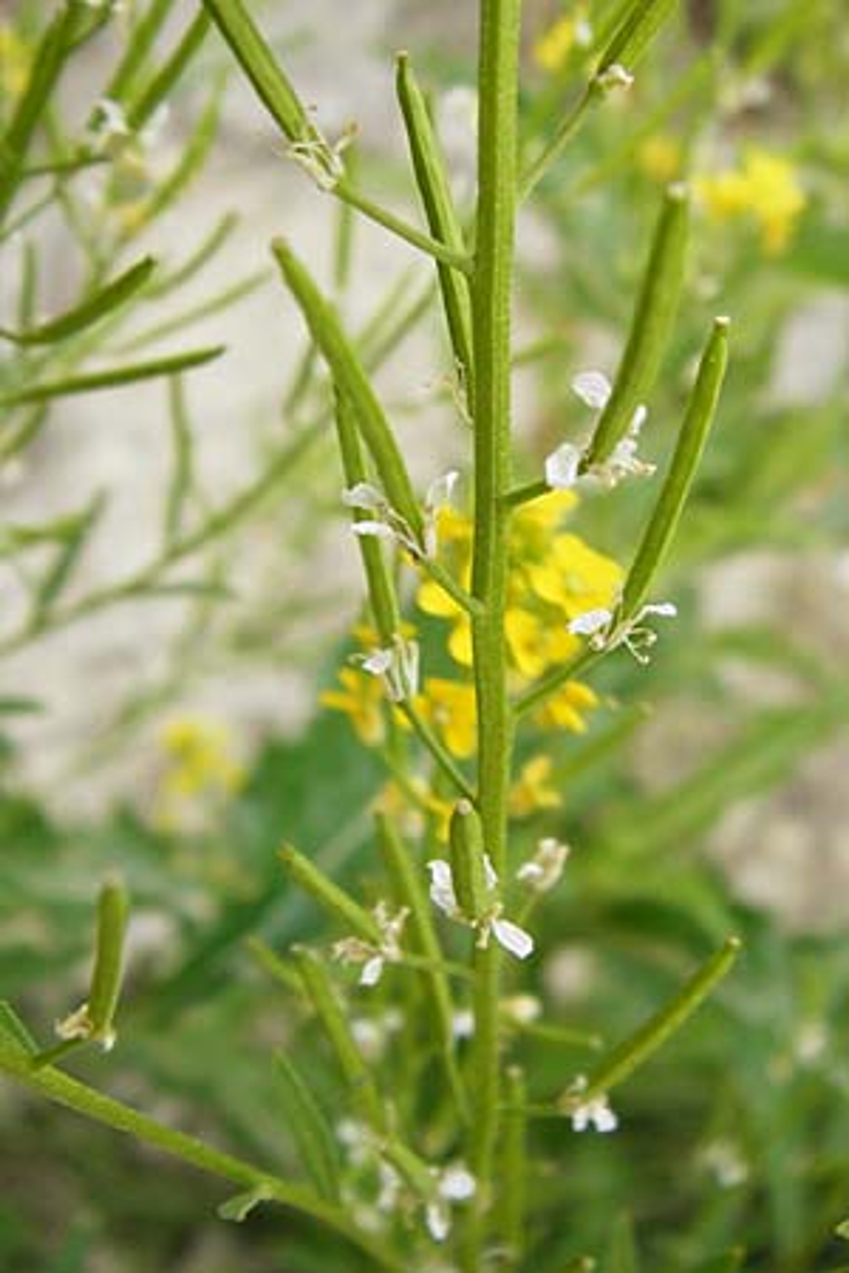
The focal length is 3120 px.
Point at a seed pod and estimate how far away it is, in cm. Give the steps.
Position in the image: (108, 960)
Edges: (100, 1042), (114, 884)
Apparent span = sqrt((114 - 100)^2 + (1042 - 884)^2) = 159 px
Actual span ≈ 1.1 cm
Distance from the camera = focal length * actual span / apparent span = 3120 * 1.1 / 159 = 21.6 cm
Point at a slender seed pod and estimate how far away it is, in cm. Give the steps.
Position in the image: (437, 216)
Edges: (406, 55), (471, 394)
Apparent span = sqrt((471 - 406)^2 + (394 - 55)^2) = 345 px
Actual span ≈ 2.2 cm
Distance from the camera = focal length * actual span / apparent span = 3120 * 2.2 / 345 = 19.9 cm
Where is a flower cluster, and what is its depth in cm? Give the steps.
Position in the image: (527, 615)
Edges: (465, 753), (567, 493)
Apparent span = sqrt((567 - 465)^2 + (753 - 493)^2) = 279 px
Actual span ≈ 2.2 cm
Distance from the camera = focal length * actual span / apparent span = 3120 * 2.2 / 279 = 24.6 cm
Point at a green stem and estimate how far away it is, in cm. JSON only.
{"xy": [403, 230], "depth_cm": 19.3}
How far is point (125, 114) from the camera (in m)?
0.26
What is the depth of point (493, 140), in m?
0.19
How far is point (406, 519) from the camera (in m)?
0.20
